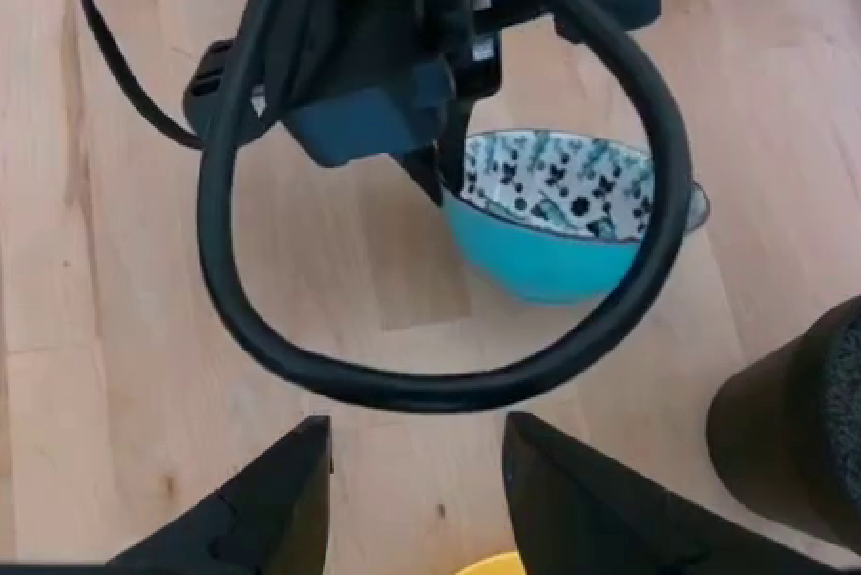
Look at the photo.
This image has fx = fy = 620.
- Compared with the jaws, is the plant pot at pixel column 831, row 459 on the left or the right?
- My answer: right.
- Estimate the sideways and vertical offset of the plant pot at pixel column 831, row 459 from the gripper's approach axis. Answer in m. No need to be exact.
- Shift 0.17 m to the right and 0.07 m down.
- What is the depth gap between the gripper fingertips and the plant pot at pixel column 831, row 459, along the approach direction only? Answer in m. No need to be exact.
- The plant pot at pixel column 831, row 459 is 0.10 m ahead.
